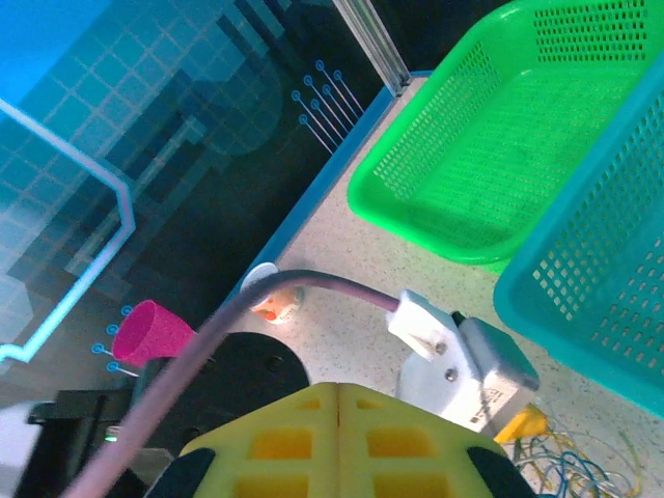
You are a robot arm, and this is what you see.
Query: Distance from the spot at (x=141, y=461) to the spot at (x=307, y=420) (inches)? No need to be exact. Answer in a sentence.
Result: Going straight from the spot at (x=307, y=420) to the spot at (x=141, y=461) covers 4 in.
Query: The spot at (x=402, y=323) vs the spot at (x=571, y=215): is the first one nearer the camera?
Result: yes
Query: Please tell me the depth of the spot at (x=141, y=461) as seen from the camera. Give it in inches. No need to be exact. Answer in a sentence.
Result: The image puts the spot at (x=141, y=461) at a depth of 5 in.
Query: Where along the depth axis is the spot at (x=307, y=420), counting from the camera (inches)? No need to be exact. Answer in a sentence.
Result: The spot at (x=307, y=420) is at a depth of 3 in.
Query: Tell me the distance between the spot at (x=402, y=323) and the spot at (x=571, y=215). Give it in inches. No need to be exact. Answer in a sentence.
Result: The spot at (x=402, y=323) and the spot at (x=571, y=215) are 9 in apart.
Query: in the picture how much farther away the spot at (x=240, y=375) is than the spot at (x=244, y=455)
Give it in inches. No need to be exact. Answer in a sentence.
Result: From the viewpoint, the spot at (x=240, y=375) is farther than the spot at (x=244, y=455) by approximately 4 in.
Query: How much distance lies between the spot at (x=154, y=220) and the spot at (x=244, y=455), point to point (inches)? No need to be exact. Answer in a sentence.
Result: The estimated distance from the spot at (x=244, y=455) to the spot at (x=154, y=220) is 25 in.
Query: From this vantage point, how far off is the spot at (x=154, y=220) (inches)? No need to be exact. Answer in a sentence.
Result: The camera is separated from the spot at (x=154, y=220) by 25 in.
